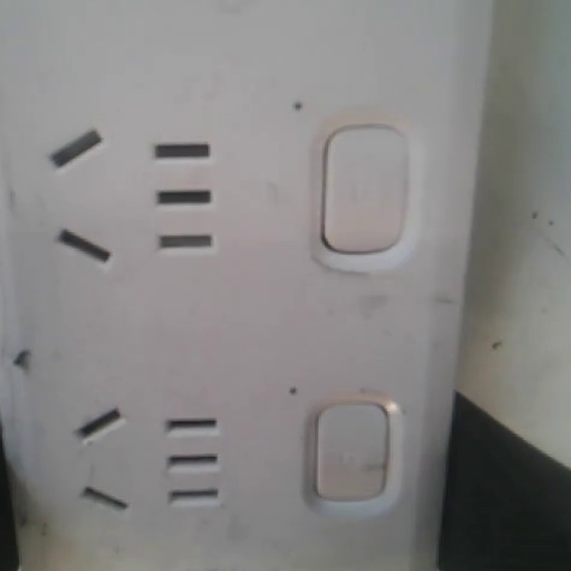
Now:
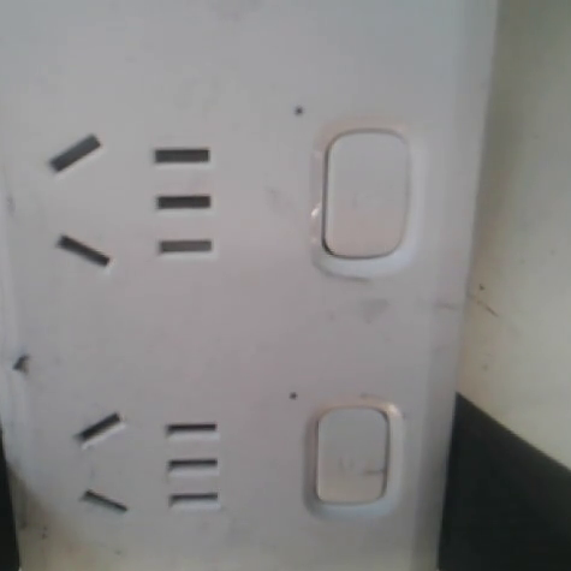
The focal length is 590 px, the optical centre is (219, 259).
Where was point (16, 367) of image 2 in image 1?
moved
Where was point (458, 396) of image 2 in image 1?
on the gripper
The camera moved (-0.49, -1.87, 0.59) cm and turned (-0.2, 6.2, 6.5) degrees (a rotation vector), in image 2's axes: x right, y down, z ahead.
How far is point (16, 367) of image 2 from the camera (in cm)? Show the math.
Same point in image 1: it moved, so can't triangulate
Depth ≈ 8.7 cm
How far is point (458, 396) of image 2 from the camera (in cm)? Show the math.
Same point in image 1: it moves with the camera, so can't triangulate
Depth ≈ 10.4 cm
